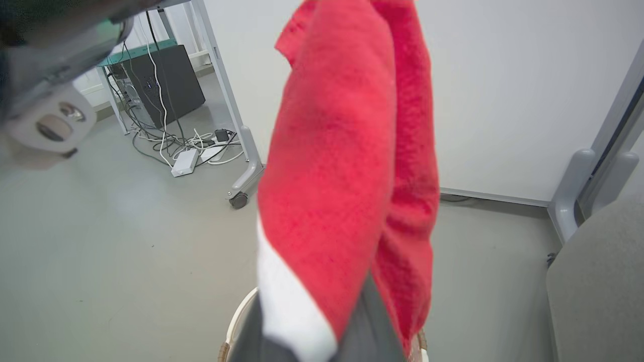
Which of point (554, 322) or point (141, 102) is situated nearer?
point (554, 322)

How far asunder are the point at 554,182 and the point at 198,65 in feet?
10.965

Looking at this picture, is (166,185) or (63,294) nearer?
(63,294)

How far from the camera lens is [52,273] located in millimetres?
761

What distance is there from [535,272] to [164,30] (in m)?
2.695

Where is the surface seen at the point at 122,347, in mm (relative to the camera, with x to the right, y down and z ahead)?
(-466, 397, 551)

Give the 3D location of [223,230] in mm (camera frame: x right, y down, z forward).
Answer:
(-326, 174, 833)

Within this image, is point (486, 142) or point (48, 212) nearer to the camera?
point (486, 142)

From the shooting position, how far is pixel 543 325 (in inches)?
18.79

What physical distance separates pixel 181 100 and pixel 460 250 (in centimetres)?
205.8

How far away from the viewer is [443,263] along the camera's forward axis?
628 mm

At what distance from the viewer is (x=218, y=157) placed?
1.272 metres

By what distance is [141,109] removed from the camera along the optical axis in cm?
158.0

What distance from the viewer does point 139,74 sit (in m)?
1.458

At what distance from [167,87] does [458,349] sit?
6.825ft

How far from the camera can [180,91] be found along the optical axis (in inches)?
73.23

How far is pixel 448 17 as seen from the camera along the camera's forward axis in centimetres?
49.3

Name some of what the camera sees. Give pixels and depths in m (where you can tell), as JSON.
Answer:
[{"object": "black box", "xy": [180, 80], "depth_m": 1.847}, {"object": "cloth", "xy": [342, 175]}]
